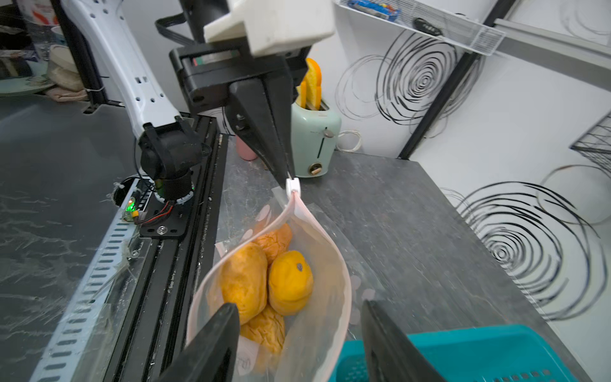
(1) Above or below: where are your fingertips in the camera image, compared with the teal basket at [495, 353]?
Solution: Above.
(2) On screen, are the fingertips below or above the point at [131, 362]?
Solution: Above.
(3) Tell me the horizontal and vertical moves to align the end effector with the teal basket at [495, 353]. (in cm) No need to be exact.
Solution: Right: 30 centimetres / down: 27 centimetres.
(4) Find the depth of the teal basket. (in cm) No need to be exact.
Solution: 33 centimetres.
